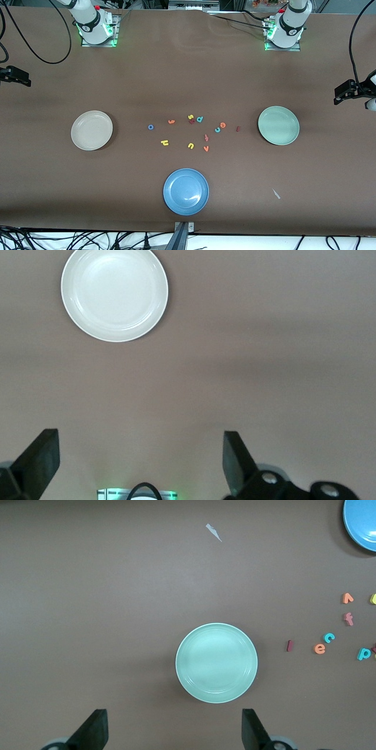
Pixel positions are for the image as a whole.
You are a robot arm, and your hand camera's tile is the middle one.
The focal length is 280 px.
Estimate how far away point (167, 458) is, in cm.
65.2
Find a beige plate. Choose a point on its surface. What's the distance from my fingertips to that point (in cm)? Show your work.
Where the fingertips would meet: at (143, 436), depth: about 16.4 cm
Beige plate: at (115, 289), depth: about 53.6 cm
Ahead = object depth - fingertip depth = 53.6 - 16.4 = 37.2 cm
Right of the fingertips: about -7.8 cm
Down from the fingertips: about -14.8 cm
Distance = sqrt(ahead^2 + right^2 + down^2) = sqrt(37.2^2 + (-7.8)^2 + (-14.8)^2) = 40.8 cm
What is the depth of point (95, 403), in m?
0.610
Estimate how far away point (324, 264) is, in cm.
53.0
